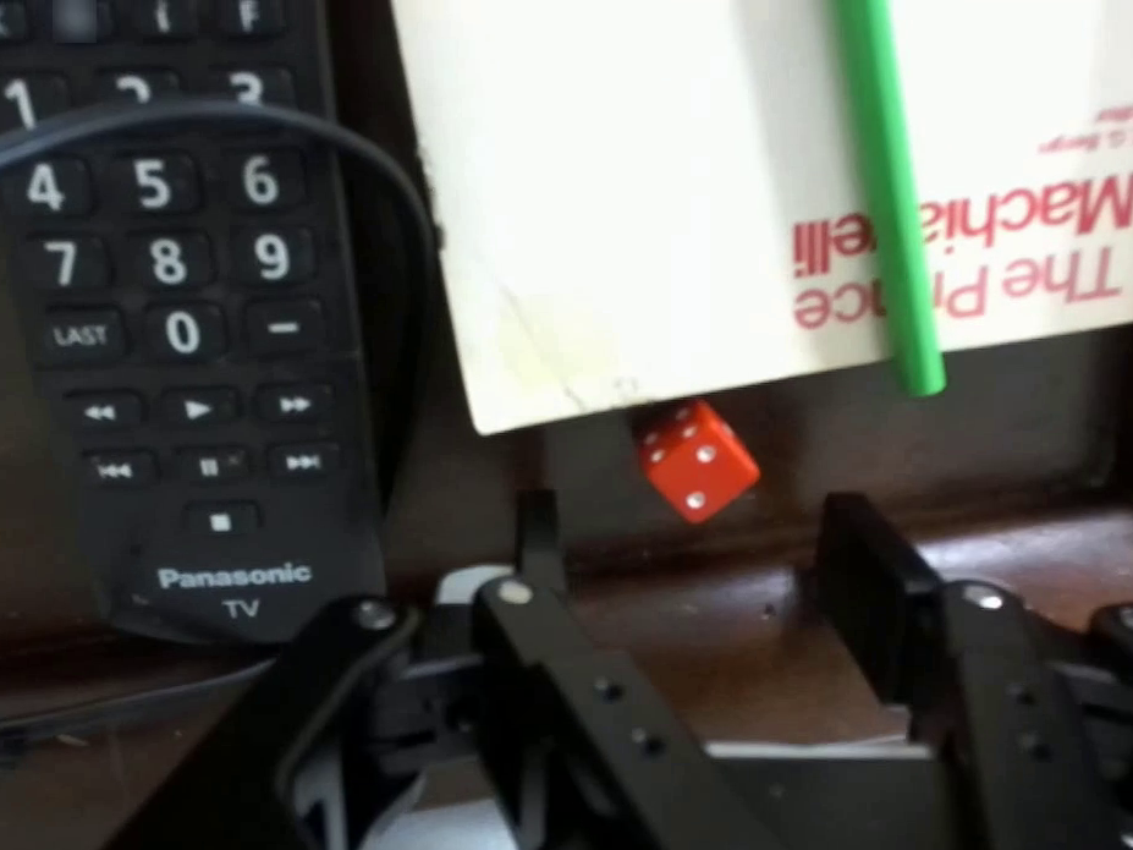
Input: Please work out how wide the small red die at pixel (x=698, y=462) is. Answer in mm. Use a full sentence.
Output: The small red die at pixel (x=698, y=462) has a width of 18 mm.
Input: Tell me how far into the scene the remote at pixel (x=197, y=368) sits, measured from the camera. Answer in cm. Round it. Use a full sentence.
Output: From where the picture was taken, the remote at pixel (x=197, y=368) is about 14 cm away.
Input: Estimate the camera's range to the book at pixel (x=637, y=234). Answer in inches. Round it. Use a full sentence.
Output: From where the picture was taken, the book at pixel (x=637, y=234) is about 6 in away.
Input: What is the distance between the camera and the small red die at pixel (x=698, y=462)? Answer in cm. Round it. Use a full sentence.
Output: The depth of the small red die at pixel (x=698, y=462) is 16 cm.
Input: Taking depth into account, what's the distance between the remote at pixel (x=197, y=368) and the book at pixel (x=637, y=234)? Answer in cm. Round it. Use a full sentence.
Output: The vector from the remote at pixel (x=197, y=368) to the book at pixel (x=637, y=234) has a length of 7 cm.
